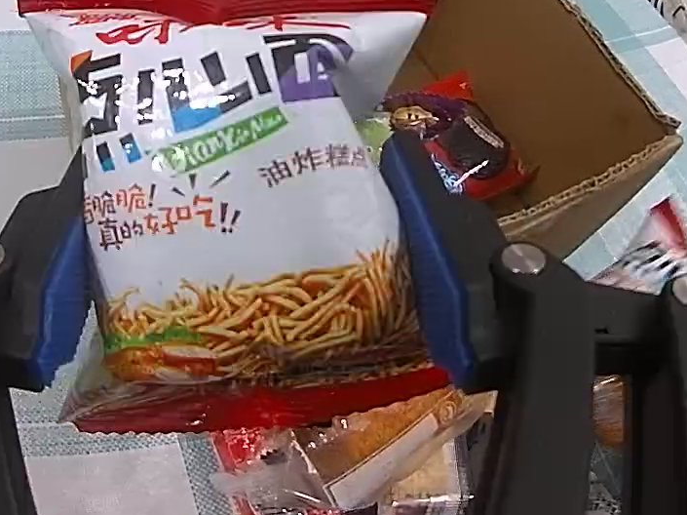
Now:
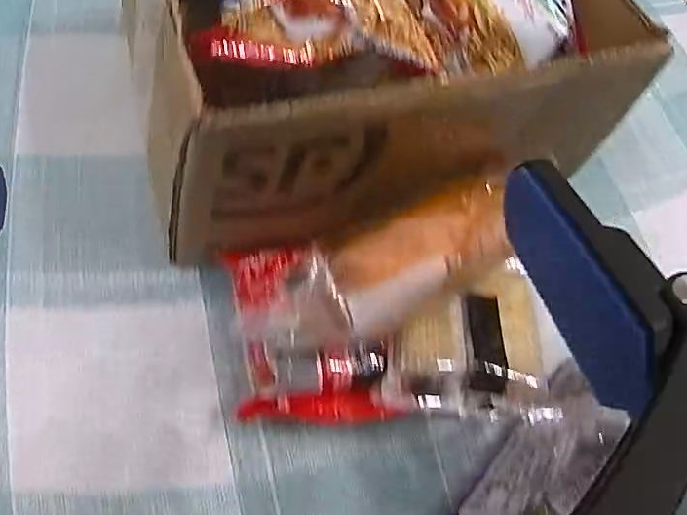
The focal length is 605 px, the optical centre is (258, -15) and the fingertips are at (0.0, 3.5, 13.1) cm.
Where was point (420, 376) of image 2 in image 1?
[413, 513]
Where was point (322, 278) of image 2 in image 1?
[299, 461]
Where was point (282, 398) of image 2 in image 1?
out of view
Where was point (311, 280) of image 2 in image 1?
[289, 461]
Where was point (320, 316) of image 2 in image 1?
[301, 487]
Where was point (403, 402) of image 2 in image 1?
out of view
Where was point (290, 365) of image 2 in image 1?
out of view
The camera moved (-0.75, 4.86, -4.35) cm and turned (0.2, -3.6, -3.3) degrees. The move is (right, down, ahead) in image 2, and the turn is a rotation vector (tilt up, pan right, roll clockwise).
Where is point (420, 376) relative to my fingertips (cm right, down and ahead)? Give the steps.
Match in image 1: (413, 513)
Lens distortion: too large to triangulate
Estimated depth ~ 19.5 cm
Right of the camera ~ 6.4 cm
Down from the camera ~ 15.5 cm
From the fingertips = (right, down, depth) - fingertips = (6.4, 15.5, 19.5) - (0.0, 3.5, 13.1) = (6.4, 12.0, 6.4) cm
Between the fingers? no
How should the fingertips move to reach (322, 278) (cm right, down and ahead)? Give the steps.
Match in image 1: (299, 461)
Lens distortion: too large to triangulate
Estimated depth ~ 19.6 cm
Right of the camera ~ 2.3 cm
Down from the camera ~ 10.4 cm
From the fingertips = (right, down, depth) - fingertips = (2.3, 10.4, 19.6) - (0.0, 3.5, 13.1) = (2.3, 6.9, 6.5) cm
Between the fingers? no
